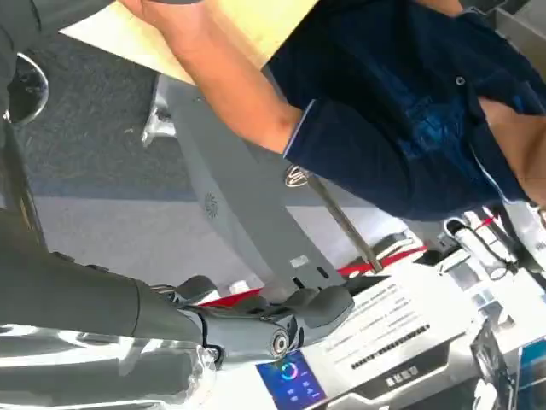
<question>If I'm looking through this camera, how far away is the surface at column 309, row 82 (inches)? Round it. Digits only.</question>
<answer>25</answer>
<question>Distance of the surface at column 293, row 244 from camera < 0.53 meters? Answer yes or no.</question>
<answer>no</answer>
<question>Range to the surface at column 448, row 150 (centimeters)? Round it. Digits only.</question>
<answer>52</answer>
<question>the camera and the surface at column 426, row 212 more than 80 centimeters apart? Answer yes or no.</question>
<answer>no</answer>
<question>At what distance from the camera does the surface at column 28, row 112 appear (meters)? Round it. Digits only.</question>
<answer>1.07</answer>
